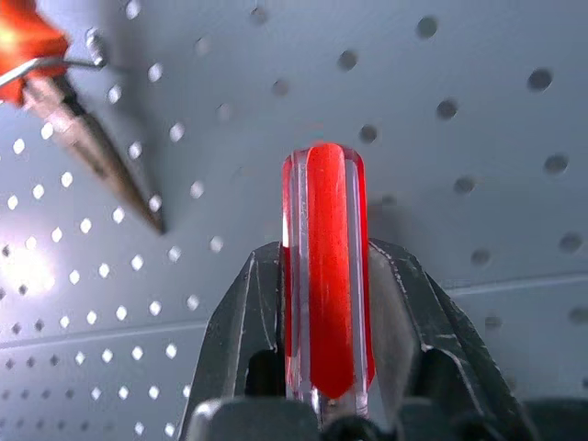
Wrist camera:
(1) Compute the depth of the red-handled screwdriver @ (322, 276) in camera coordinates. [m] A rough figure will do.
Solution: Depth: 0.09 meters.
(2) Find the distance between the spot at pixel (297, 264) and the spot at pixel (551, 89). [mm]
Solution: ~91 millimeters
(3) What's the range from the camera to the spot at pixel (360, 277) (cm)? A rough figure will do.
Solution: Somewhere near 9 centimeters.
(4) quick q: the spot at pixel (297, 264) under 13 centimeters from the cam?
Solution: yes
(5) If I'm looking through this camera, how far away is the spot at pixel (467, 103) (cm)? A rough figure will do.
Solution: Approximately 11 centimeters.
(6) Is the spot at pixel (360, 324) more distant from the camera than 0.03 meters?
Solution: yes
